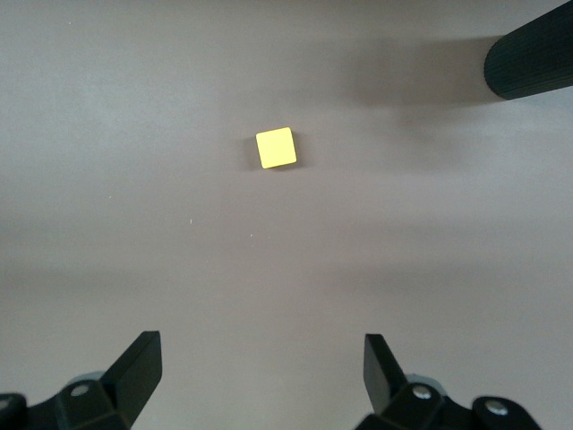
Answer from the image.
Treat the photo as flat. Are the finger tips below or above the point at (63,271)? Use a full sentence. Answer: The finger tips appear below the point at (63,271) in the photo.
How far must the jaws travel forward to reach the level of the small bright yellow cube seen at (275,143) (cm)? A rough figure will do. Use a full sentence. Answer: The forward distance from the fingertips along the tool axis to the small bright yellow cube seen at (275,143) is 34 centimeters.
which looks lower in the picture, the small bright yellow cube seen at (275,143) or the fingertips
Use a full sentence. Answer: The fingertips are lower in the picture.
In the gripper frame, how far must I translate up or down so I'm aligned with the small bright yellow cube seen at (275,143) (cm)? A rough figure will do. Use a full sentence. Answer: The up/down offset of the small bright yellow cube seen at (275,143) from the tool axis, in the gripper frame, is 12 centimeters up.
